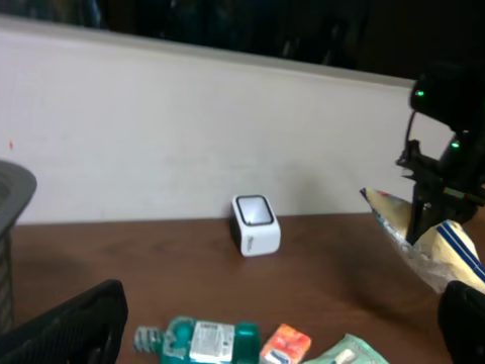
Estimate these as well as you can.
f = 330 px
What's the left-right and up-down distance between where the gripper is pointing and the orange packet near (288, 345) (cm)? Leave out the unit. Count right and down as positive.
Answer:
(+1.3, +35.9)
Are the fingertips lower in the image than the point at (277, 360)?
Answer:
no
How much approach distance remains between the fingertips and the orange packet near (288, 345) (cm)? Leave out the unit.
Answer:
26.0
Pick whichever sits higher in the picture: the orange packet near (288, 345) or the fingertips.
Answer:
the fingertips
